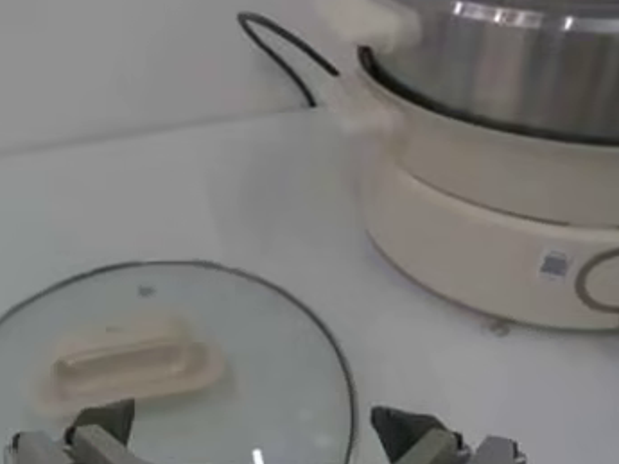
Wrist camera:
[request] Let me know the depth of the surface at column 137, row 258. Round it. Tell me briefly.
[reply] Maybe 19 inches.
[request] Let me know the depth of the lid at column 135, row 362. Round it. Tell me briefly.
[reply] Maybe 13 inches.
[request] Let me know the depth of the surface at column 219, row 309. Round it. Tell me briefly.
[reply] Maybe 17 inches.
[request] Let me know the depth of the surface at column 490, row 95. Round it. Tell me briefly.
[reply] Maybe 14 inches.
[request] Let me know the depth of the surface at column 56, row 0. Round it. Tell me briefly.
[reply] Maybe 22 inches.
